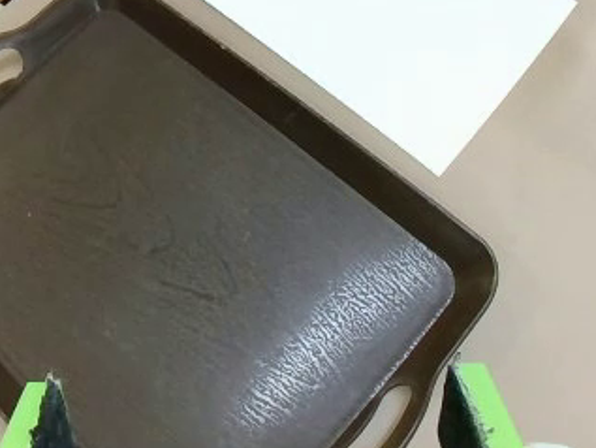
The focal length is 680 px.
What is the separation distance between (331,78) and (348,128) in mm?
44

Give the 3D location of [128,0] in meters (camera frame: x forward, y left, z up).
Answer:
(0.507, 0.133, 0.177)

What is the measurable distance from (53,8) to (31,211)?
0.165 meters

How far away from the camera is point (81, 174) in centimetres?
47.2

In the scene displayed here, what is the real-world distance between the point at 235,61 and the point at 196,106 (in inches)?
1.75

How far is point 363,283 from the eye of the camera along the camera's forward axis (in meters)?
0.451

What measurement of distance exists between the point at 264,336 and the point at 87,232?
143 millimetres

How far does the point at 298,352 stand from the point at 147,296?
0.107 m

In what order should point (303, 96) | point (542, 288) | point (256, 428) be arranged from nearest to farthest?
point (256, 428), point (542, 288), point (303, 96)

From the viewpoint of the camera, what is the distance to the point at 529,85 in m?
0.504

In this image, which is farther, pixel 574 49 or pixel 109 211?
pixel 574 49

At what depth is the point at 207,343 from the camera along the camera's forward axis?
0.437 m

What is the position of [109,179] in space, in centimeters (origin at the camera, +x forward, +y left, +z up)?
(47.1, 13.4, 3.1)

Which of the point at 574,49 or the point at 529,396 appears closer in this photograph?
the point at 529,396

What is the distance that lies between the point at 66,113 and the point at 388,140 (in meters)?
0.241

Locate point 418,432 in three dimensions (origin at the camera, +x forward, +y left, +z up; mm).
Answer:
(425, -79, -135)

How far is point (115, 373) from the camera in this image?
1.410 ft

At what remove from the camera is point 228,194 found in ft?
1.537

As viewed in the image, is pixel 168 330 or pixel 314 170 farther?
pixel 314 170

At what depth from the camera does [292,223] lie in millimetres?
462

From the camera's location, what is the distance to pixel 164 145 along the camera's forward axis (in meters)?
0.480

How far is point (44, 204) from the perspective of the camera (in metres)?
0.466

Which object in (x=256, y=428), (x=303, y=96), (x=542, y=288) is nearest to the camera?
(x=256, y=428)
